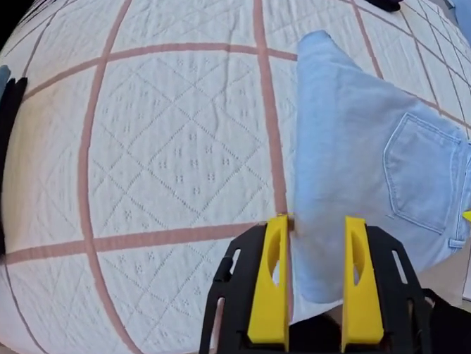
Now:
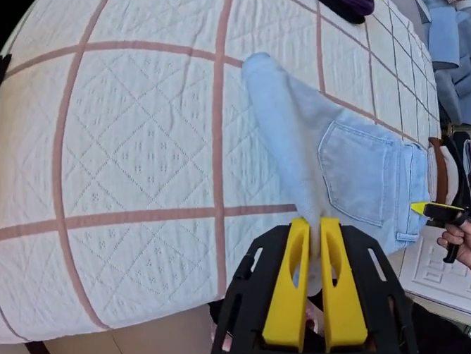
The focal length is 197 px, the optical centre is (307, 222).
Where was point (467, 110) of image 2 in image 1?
out of view
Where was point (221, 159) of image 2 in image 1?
[281, 162]
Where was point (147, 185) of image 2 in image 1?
[192, 198]
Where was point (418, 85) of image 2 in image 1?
[466, 71]
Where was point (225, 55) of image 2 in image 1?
[268, 48]
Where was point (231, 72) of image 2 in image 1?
[278, 64]
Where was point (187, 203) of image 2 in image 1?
[243, 217]
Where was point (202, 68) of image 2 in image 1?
[245, 63]
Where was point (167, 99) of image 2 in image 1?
[208, 98]
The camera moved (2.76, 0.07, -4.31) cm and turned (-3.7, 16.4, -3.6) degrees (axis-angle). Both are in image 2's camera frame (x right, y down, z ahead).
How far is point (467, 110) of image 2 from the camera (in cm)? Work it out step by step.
In image 1: out of view, so can't triangulate
Depth by eye: about 222.6 cm
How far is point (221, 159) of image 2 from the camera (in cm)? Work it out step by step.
In image 1: (281, 162)
Lens distortion: too large to triangulate
Depth by eye: about 20.1 cm
